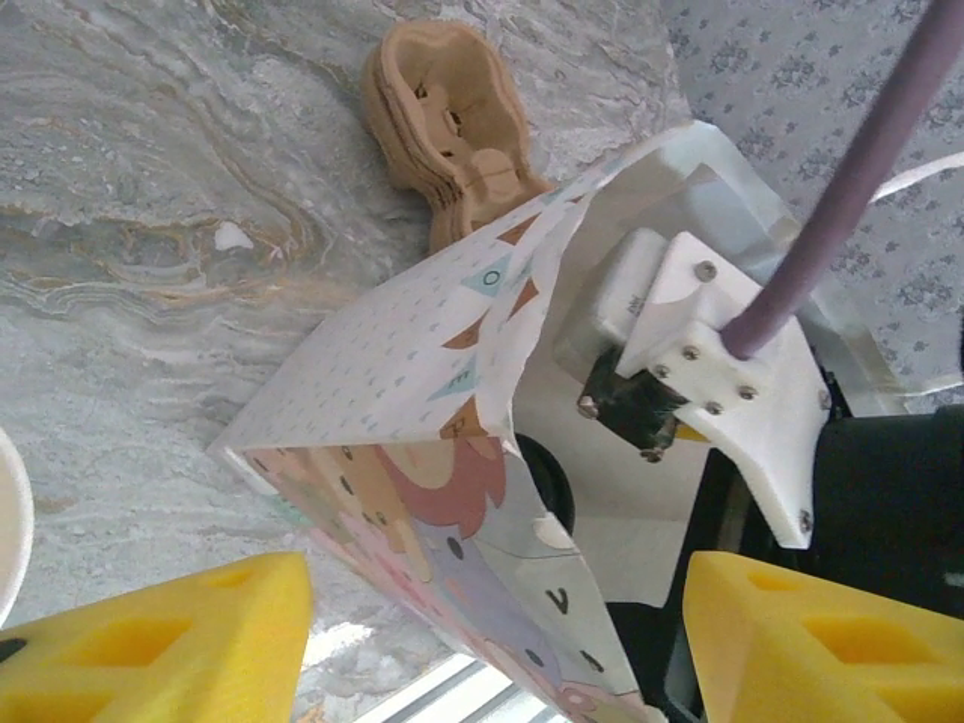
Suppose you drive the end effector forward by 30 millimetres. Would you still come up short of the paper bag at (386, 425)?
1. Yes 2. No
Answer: 1
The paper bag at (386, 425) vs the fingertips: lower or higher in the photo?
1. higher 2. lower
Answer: 1
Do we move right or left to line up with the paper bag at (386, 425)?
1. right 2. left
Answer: 2
